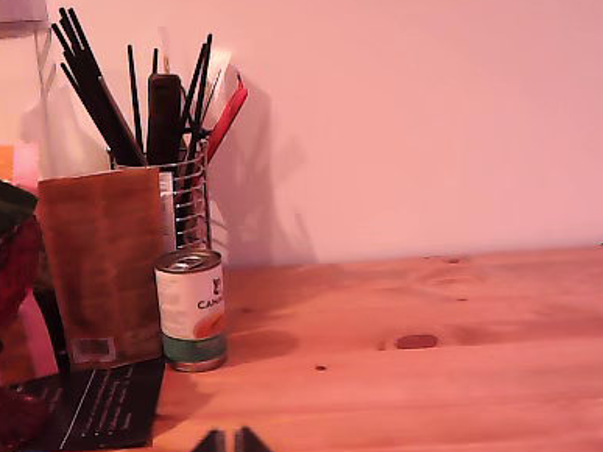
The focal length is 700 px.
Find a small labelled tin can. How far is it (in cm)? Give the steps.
Pixel: (189, 273)
Edges: (187, 248), (195, 370)
Apparent size = √((195 - 187)² + (370 - 248)²) = 122 px
True size ≈ 9.5 cm
Depth = focal length × true size / apparent size = 700 × 9.5 / 122 = 54.5 cm
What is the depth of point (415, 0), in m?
0.68
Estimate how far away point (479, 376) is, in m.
0.47
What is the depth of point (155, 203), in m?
0.56
